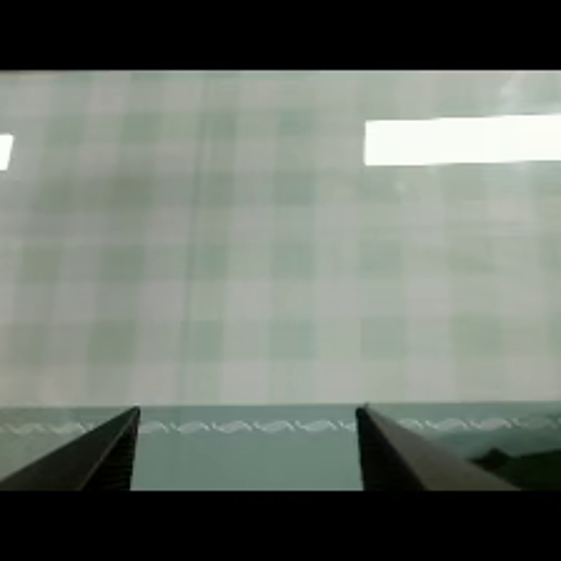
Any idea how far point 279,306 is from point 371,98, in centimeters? 24.2 cm
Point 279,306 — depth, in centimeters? 52.5 cm
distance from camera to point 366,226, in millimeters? 542 mm
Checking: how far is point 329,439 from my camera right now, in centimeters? 48.1 cm
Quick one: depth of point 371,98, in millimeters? 586 mm
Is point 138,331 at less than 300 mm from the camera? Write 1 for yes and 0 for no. 0
